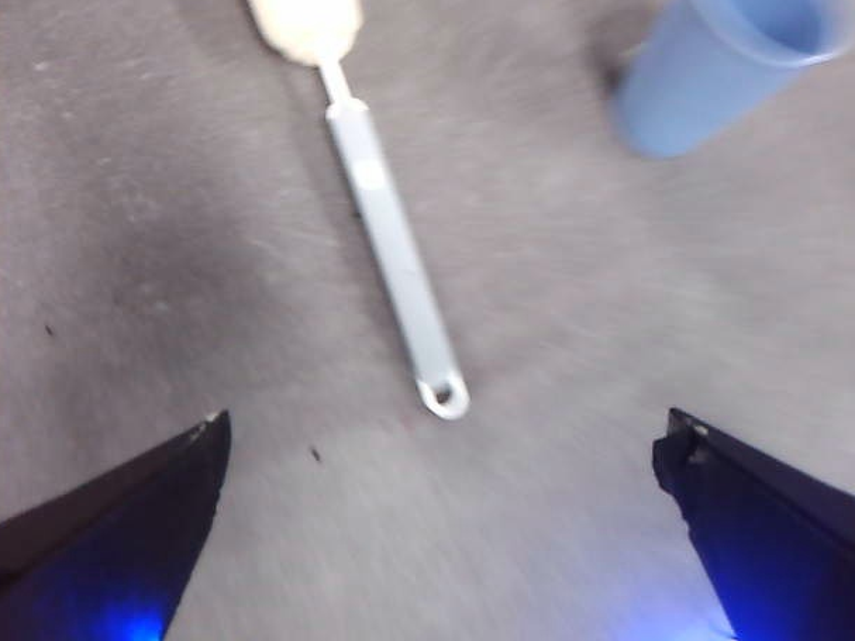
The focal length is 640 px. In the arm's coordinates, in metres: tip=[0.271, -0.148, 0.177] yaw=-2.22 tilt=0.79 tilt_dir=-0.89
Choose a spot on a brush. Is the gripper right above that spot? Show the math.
Brush: pixel (388, 245)
Spot straight below the gripper: (362, 509)
Error right in the image ≈ 0.005 m
Error up in the image ≈ 0.122 m
Image right, in the arm's axes = (cos(yaw), sin(yaw)) = (cos(-2.22), sin(-2.22)) = (-0.605, -0.797)
Image up, in the arm's axes = (-sin(yaw), cos(yaw)) = (0.797, -0.605)
Move = error right * image right + error up * image up = 0.005 * (-0.605, -0.797) + 0.122 * (0.797, -0.605) = (0.094, -0.078) m
Target = tip + move = (0.271, -0.148) + (0.094, -0.078) = (0.365, -0.226) m
Distance to move = sqrt(0.094^2 + (-0.078)^2) = 0.122 m
Lined up (within 0.02 m)? 0.122 >= 0.02, so no
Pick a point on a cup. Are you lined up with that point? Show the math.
Cup: pixel (720, 51)
Spot straight below the gripper: (362, 509)
Error right in the image ≈ 0.145 m
Error up in the image ≈ 0.196 m
Image right, in the arm's axes = (cos(yaw), sin(yaw)) = (cos(-2.22), sin(-2.22)) = (-0.605, -0.797)
Image up, in the arm's axes = (-sin(yaw), cos(yaw)) = (0.797, -0.605)
Move = error right * image right + error up * image up = 0.145 * (-0.605, -0.797) + 0.196 * (0.797, -0.605) = (0.068, -0.234) m
Target = tip + move = (0.271, -0.148) + (0.068, -0.234) = (0.339, -0.382) m
Distance to move = sqrt(0.068^2 + (-0.234)^2) = 0.244 m
Lined up (within 0.02 m)? 0.244 >= 0.02, so no
